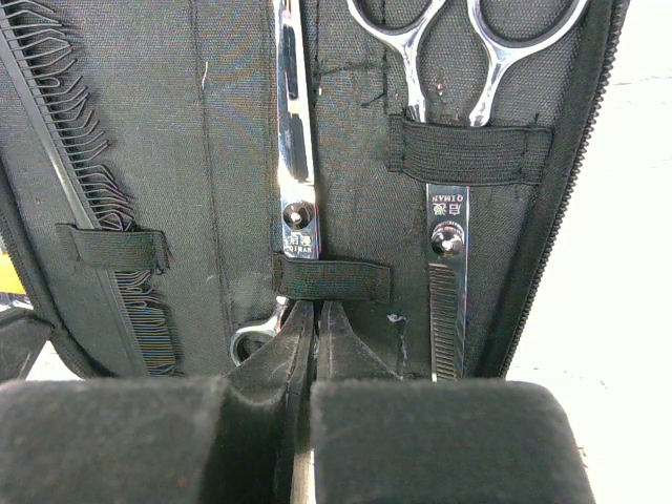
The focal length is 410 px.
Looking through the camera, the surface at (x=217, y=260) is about fifteen centimetres away.
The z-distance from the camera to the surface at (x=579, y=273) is twelve centimetres.
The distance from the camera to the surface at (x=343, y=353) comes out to nine centimetres.
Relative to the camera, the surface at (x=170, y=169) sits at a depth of thirteen centimetres.
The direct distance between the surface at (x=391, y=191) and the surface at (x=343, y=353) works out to five centimetres.
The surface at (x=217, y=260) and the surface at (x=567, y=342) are twelve centimetres apart.
